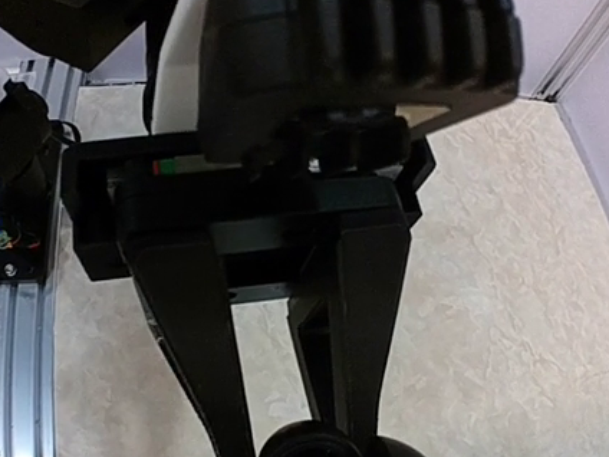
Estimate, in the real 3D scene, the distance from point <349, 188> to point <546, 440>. 18.3 in.
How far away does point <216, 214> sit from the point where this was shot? 4.4 in.
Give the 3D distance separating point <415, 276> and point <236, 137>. 18.1 in.
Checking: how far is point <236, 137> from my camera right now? 2.7 in.
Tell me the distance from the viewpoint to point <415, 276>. 19.9 in.
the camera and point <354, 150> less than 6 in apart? Yes.
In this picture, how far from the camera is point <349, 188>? 4.9 in.
